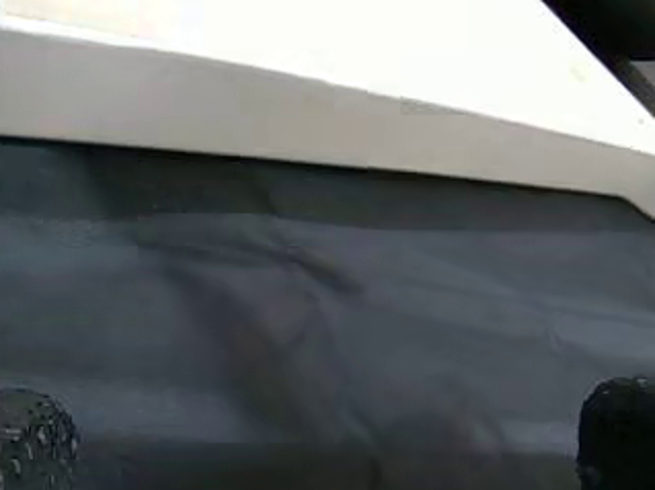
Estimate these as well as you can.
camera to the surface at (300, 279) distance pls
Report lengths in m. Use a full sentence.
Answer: The surface at (300, 279) sits 0.223 metres from the camera.
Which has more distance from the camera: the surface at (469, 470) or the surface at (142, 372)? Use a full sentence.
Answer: Measured from the camera, the farther of the surface at (142, 372) and the surface at (469, 470) is the surface at (469, 470).
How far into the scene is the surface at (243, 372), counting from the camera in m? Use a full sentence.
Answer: From the lens, the surface at (243, 372) is about 0.185 metres away.
